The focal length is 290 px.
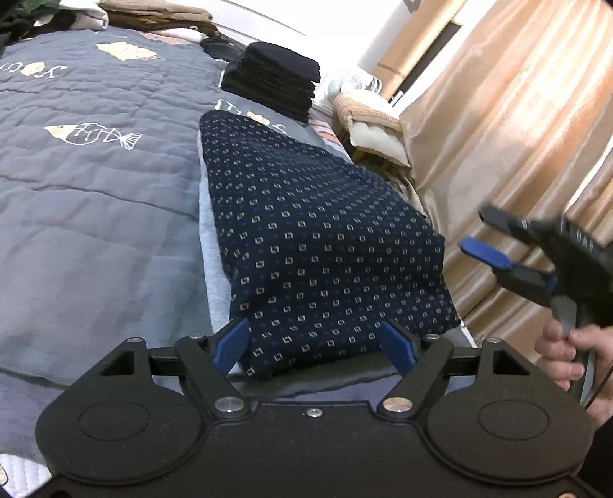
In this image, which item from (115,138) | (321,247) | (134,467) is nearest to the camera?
(134,467)

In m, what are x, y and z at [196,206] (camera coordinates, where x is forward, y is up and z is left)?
(0.258, 0.045, 0.113)

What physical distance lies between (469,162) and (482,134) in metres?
0.146

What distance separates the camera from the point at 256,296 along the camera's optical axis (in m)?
0.171

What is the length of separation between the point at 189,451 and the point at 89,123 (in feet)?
1.282

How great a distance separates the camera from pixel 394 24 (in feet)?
4.865

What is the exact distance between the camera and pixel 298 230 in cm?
18.9

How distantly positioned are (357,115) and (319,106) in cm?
36.7

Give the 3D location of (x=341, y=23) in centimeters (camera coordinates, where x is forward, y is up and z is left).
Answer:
(141.3, 148.9, -18.4)

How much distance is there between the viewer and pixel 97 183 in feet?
0.662

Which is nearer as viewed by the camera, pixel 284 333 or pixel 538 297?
pixel 284 333

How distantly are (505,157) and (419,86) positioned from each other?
823mm

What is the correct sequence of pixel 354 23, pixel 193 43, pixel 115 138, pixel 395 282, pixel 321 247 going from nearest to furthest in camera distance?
pixel 321 247, pixel 395 282, pixel 115 138, pixel 193 43, pixel 354 23

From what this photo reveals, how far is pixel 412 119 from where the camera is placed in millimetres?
1219

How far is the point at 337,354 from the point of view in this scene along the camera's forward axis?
0.597ft

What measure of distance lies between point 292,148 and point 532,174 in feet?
3.011

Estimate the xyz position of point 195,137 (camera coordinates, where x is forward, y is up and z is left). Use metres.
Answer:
(0.359, 0.163, 0.168)

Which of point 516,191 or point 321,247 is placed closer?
point 321,247

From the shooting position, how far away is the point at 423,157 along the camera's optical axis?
125.0 centimetres

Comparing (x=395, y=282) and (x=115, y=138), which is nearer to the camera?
(x=395, y=282)

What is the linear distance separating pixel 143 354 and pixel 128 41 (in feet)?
3.740

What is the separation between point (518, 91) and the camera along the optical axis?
2.681 ft

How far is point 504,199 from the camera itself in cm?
86.3
